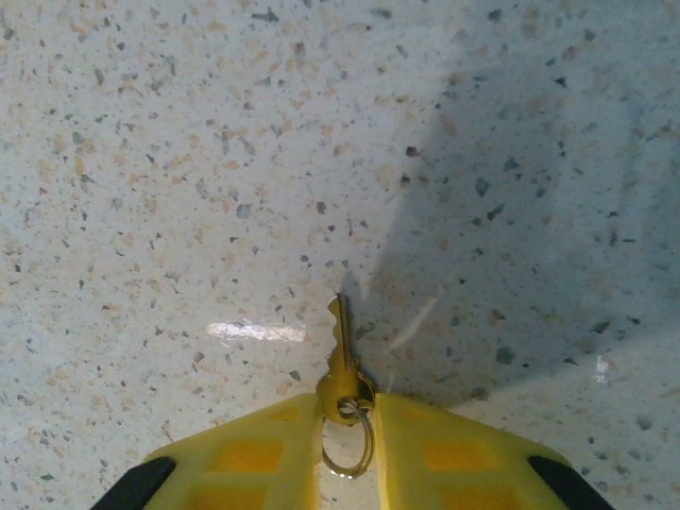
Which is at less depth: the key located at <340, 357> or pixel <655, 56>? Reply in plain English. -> Comparing the key located at <340, 357> and pixel <655, 56>, the smaller distance from the camera belongs to pixel <655, 56>.
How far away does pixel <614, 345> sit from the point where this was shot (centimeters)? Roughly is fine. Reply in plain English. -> Judging by eye, pixel <614, 345> is 8 cm from the camera.
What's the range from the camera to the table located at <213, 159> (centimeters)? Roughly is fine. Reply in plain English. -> Looking through the camera, the table located at <213, 159> is about 9 cm away.
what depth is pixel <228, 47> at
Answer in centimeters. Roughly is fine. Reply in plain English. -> The estimated depth of pixel <228, 47> from the camera is 8 cm.
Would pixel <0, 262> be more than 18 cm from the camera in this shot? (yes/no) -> No
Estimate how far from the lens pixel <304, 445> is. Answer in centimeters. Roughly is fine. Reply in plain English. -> The camera sees pixel <304, 445> at a depth of 7 cm.
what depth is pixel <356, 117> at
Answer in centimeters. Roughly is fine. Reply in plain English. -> Pixel <356, 117> appears at a camera distance of 8 cm.
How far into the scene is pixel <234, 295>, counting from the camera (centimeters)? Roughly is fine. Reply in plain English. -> The camera's distance to pixel <234, 295> comes out to 10 cm.
